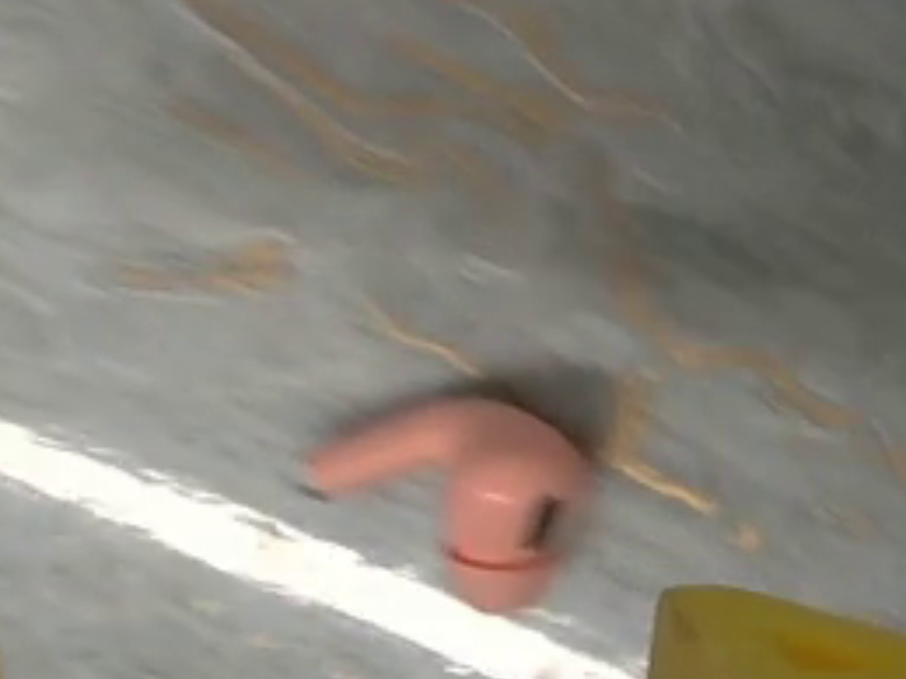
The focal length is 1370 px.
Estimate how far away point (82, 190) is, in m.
0.17
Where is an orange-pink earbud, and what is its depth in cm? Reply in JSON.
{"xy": [519, 491], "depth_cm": 14.4}
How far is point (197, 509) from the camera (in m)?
0.17
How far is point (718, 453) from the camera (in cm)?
14.6
